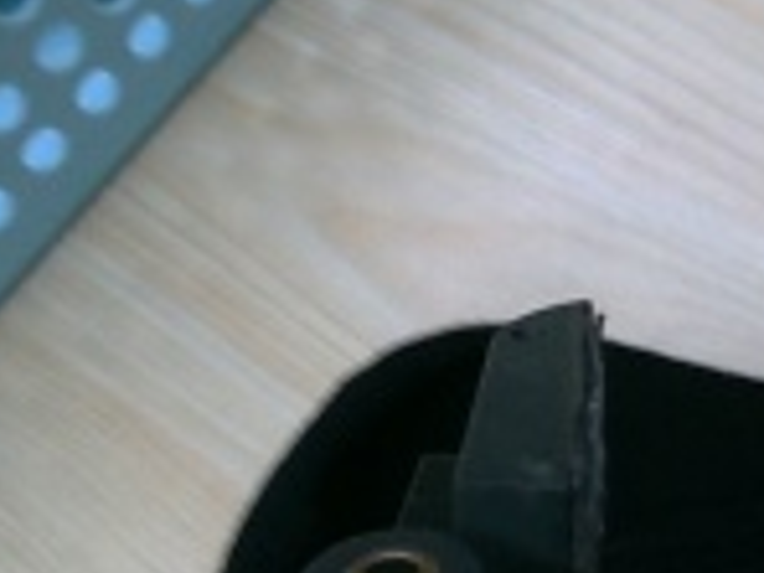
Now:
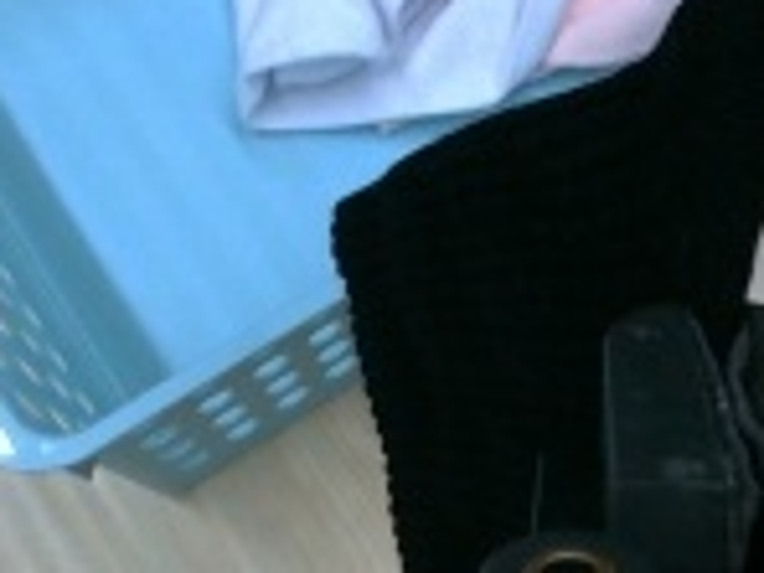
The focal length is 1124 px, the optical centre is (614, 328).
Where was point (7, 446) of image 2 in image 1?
out of view
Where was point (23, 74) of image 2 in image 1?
out of view
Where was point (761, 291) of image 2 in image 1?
[431, 93]
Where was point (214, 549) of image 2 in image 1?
out of view
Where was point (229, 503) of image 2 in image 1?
out of view
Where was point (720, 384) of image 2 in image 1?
on the gripper
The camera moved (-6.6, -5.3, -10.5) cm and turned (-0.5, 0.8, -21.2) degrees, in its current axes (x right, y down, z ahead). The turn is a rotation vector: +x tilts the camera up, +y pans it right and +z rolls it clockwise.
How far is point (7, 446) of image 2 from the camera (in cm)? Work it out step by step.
Same point in image 1: out of view, so can't triangulate
Estimated depth: about 22.5 cm
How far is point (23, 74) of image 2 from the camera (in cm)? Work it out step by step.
Same point in image 1: out of view, so can't triangulate
Estimated depth: about 34.3 cm
